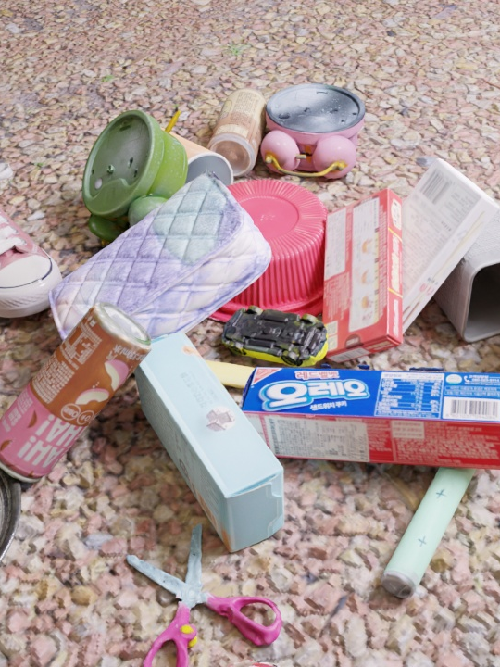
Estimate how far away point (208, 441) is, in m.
0.648
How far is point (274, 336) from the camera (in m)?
0.759
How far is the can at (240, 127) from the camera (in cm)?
101.0
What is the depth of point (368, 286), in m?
0.766
